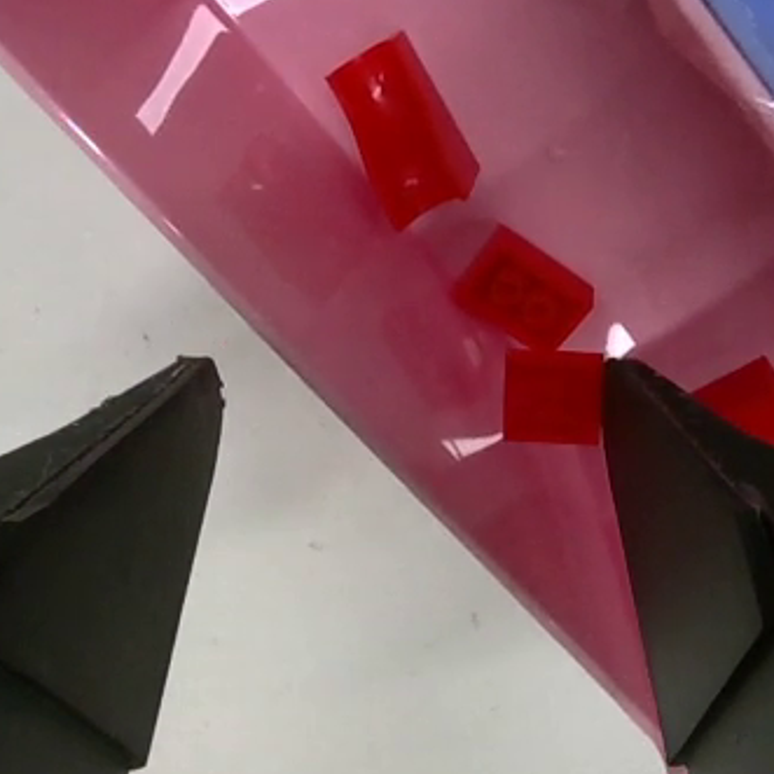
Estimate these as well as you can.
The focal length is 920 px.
The tiny red brick at (x=555, y=389) is where the red lego at (x=419, y=160) has to end up. Which way does it move, left or right?
(A) right (B) left
Answer: A
Is the gripper's fingertip position past the red lego at (x=419, y=160) after moving 7 centimetres forward?
(A) No (B) Yes
Answer: B
In the camera image, is the red lego at (x=419, y=160) up or down from the tiny red brick at (x=555, y=389)?
(A) up (B) down
Answer: A
